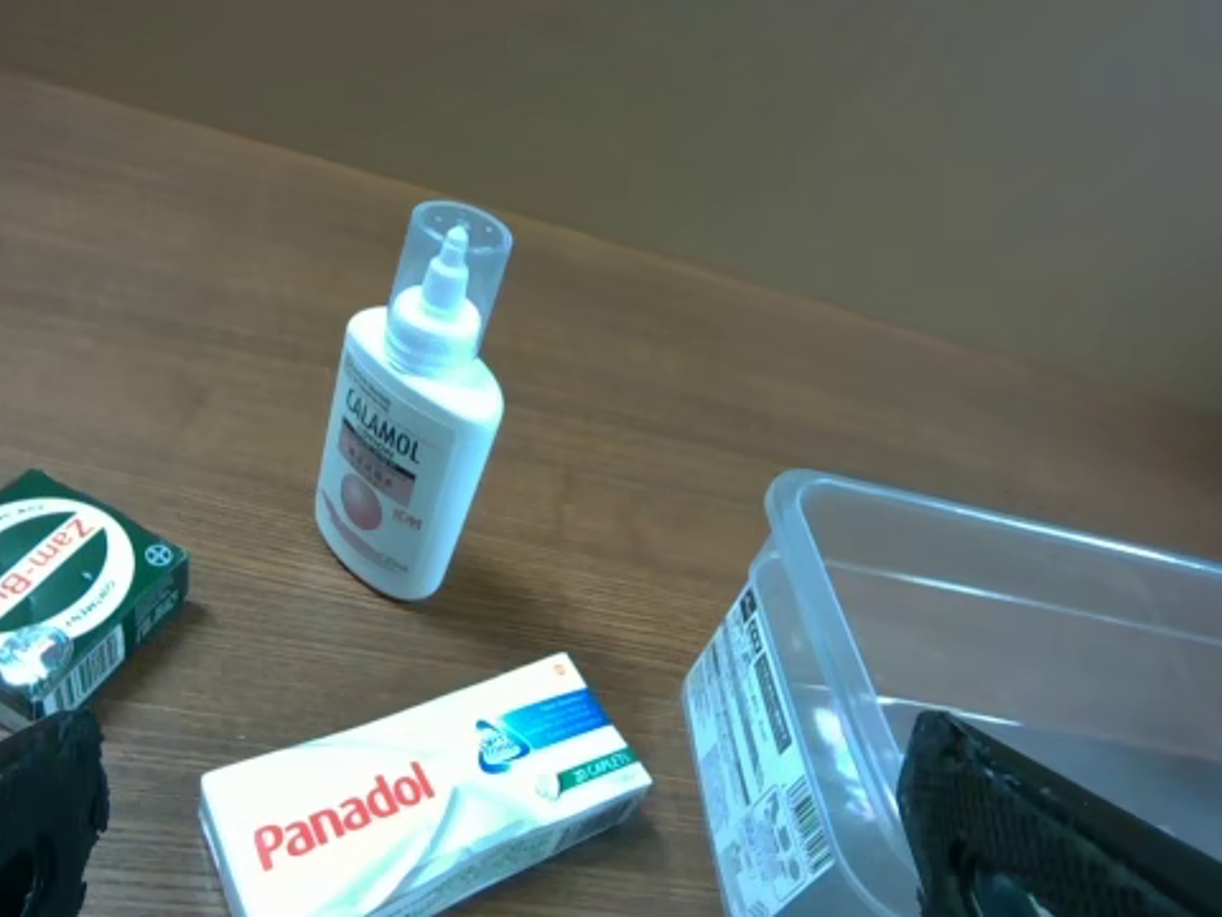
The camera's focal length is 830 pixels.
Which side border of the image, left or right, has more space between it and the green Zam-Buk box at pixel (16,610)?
right
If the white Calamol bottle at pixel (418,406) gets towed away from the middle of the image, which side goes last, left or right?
right
